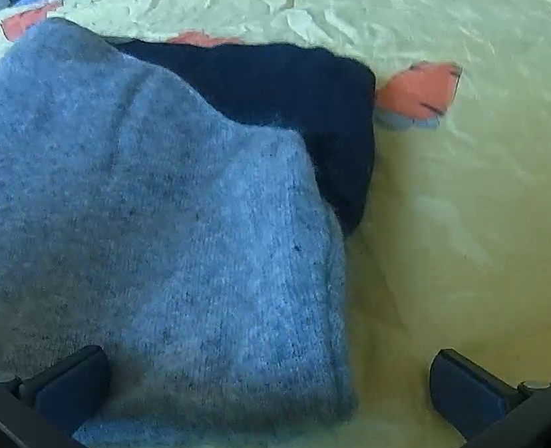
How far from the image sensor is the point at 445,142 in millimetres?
245

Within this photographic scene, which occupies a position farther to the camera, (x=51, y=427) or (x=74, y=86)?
(x=74, y=86)

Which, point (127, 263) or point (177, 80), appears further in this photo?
point (177, 80)

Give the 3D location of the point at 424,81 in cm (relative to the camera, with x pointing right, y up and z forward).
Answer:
(9.6, 9.2, 30.1)

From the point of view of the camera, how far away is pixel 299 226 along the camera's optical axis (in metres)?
0.136

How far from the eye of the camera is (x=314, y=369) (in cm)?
11.5

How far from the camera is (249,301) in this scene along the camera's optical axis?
5.22 inches

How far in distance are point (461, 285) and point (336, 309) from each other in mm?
71

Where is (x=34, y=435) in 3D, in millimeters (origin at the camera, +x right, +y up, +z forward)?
(-38, -33, 67)

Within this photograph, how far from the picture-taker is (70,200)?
182 mm

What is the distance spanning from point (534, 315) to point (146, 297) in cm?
13.2

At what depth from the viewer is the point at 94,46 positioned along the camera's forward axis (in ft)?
0.889

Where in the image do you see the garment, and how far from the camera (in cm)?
[148,216], 17.9 cm

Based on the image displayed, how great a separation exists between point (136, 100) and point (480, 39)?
29.3 cm

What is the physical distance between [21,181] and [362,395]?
156mm

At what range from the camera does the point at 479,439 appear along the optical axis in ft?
0.224

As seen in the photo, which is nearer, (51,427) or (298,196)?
(51,427)

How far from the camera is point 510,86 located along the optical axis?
0.962 feet
